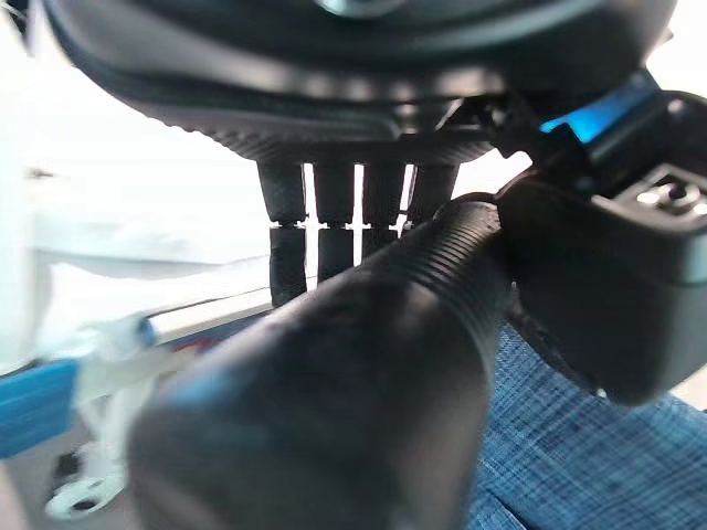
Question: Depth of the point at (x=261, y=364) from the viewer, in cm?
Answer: 5.2

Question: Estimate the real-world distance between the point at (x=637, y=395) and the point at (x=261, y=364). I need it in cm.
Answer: 6.7

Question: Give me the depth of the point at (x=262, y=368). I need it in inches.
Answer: 2.0

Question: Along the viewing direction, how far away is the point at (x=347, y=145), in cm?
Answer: 8.3

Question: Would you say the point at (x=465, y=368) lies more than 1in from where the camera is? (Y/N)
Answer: Y

